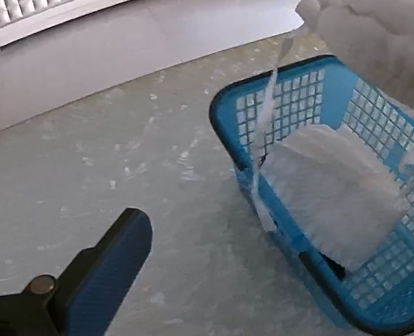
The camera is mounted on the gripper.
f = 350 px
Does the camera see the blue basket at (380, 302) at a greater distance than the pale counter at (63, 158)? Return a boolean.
false
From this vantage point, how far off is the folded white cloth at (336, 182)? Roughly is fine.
11 inches
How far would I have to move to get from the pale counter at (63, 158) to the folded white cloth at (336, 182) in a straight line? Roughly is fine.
14 inches
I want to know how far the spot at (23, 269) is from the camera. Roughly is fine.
14 inches
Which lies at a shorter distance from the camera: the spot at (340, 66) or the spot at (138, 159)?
the spot at (340, 66)
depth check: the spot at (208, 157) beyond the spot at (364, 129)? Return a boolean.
true
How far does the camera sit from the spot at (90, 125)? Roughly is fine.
19 inches
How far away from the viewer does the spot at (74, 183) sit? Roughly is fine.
17 inches
